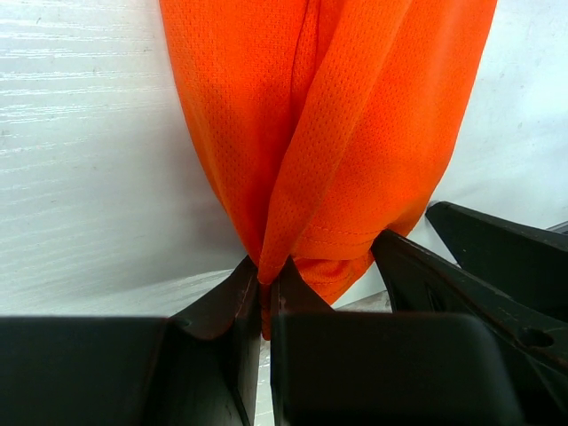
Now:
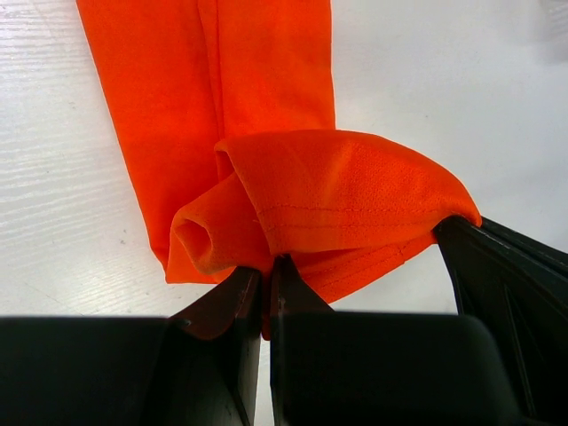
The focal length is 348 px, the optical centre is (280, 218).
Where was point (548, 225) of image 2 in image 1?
out of view
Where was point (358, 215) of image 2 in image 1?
moved
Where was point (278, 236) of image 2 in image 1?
moved
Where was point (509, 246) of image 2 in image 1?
moved
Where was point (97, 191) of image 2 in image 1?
out of view
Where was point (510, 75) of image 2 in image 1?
out of view
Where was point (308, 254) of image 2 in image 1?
moved
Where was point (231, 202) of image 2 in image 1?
moved
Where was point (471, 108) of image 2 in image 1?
out of view
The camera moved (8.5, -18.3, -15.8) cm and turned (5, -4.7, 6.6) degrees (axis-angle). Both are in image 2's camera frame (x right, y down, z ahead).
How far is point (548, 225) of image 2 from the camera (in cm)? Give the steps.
In image 1: out of view, so can't triangulate
Depth by eye ≈ 46.9 cm
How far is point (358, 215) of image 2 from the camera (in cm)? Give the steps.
In image 1: it moved, so can't triangulate
Depth by eye ≈ 12.9 cm
